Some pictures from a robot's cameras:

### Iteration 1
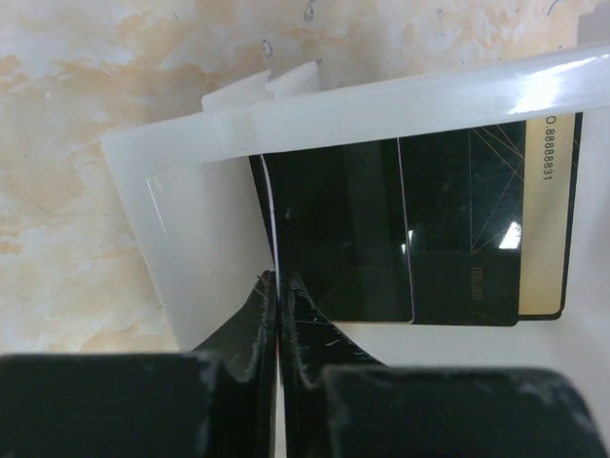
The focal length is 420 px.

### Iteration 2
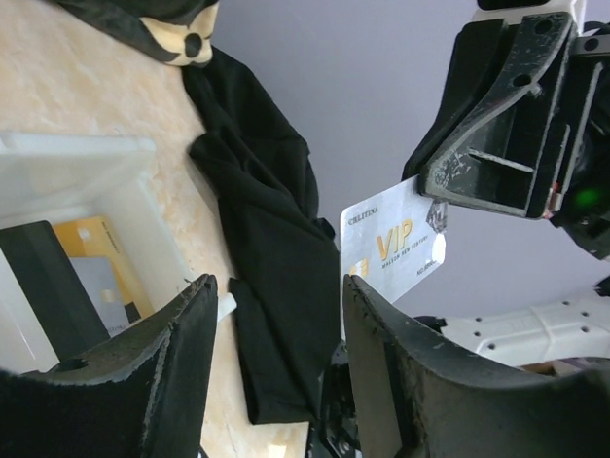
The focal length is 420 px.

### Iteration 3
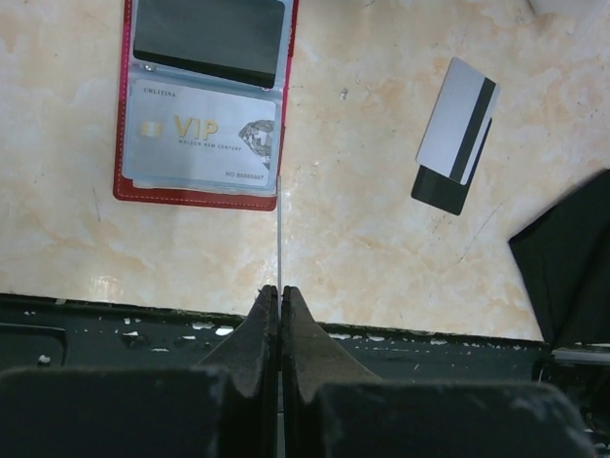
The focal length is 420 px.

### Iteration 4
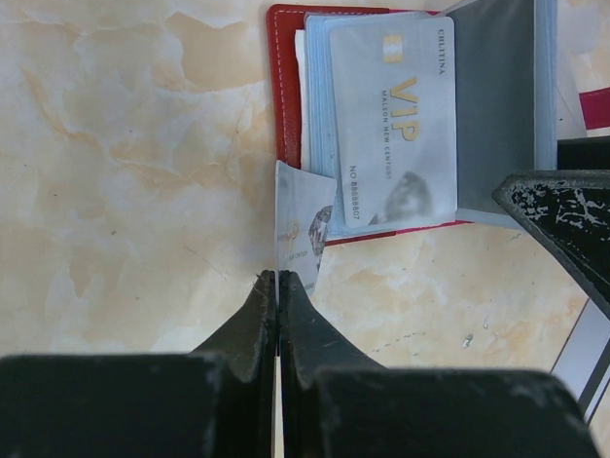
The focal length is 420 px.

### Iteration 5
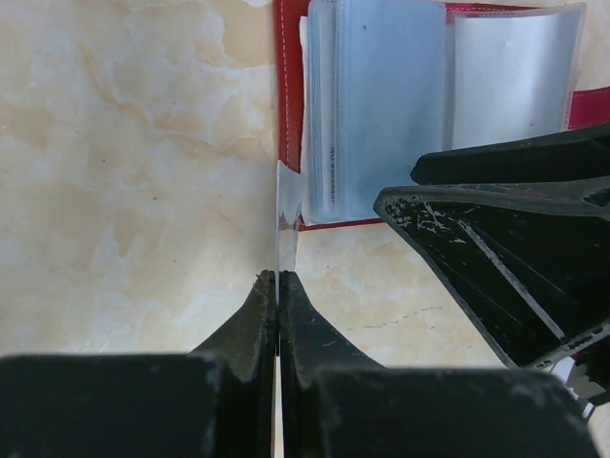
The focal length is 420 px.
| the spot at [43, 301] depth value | 6.5 in. |
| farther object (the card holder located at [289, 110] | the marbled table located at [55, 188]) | The card holder. |
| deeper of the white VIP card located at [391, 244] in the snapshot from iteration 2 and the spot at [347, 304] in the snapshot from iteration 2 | The white VIP card located at [391, 244] in the snapshot from iteration 2. |
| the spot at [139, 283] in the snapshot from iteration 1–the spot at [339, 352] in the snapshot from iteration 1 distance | 3.8 in. |
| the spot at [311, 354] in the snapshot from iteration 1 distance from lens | 3.2 in. |
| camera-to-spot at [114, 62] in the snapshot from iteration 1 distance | 5.1 in. |
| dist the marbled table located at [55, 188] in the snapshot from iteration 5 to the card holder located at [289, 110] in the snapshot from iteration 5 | 4.0 in. |
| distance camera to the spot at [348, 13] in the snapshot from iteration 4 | 7.2 in. |
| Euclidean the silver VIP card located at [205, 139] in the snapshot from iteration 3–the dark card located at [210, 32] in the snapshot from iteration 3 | 2.4 in. |
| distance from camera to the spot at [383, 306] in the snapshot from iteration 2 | 4.5 in. |
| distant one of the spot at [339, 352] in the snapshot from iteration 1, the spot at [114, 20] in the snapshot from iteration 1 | The spot at [114, 20] in the snapshot from iteration 1. |
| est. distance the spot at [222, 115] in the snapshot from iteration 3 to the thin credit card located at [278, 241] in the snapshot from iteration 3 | 3.6 in. |
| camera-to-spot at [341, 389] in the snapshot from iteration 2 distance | 19.9 in. |
